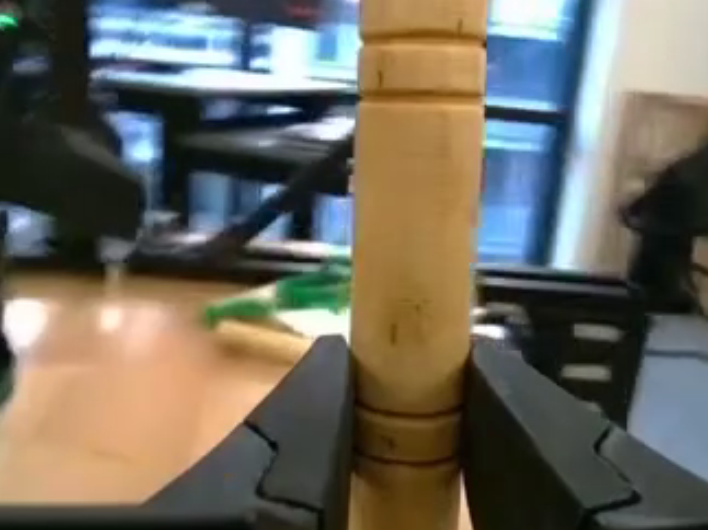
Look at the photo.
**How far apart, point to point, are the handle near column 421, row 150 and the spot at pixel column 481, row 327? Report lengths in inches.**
Around 23.3 inches.

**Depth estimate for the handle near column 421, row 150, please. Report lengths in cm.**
Around 8.8 centimeters.

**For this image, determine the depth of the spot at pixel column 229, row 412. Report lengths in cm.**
Around 46.5 centimeters.

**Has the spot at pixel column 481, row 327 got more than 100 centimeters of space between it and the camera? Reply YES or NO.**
NO.

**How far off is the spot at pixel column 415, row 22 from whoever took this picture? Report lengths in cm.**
Around 8.5 centimeters.

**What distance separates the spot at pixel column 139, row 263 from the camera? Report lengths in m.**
Around 0.698 meters.

